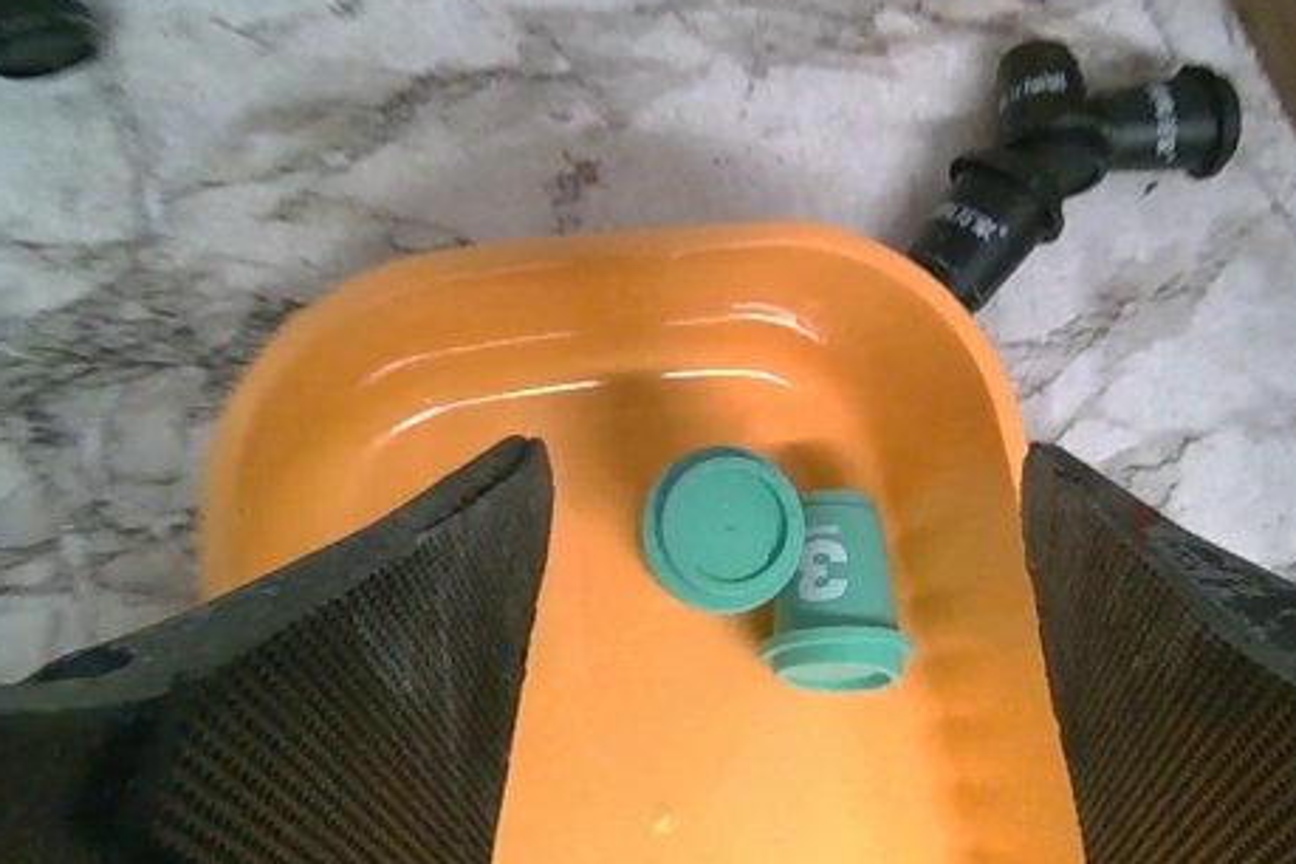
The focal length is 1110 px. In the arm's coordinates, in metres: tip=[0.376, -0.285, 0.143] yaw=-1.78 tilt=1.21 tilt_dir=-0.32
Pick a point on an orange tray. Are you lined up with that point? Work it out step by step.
Orange tray: pixel (402, 402)
Going straight down, the gripper lands at: (609, 568)
Error right in the image ≈ -0.051 m
Error up in the image ≈ 0.035 m
Image right, in the arm's axes = (cos(yaw), sin(yaw)) = (cos(-1.78), sin(-1.78)) = (-0.208, -0.978)
Image up, in the arm's axes = (-sin(yaw), cos(yaw)) = (0.978, -0.208)
Move = error right × image right + error up × image up = -0.051 × (-0.208, -0.978) + 0.035 × (0.978, -0.208) = (0.045, 0.043) m
Target = tip + move = (0.376, -0.285) + (0.045, 0.043) = (0.421, -0.242) m
Length of the move = √(0.045² + 0.043²) = 0.062 m
Lined up (within 0.02 m)? 0.062 ≥ 0.02, so no
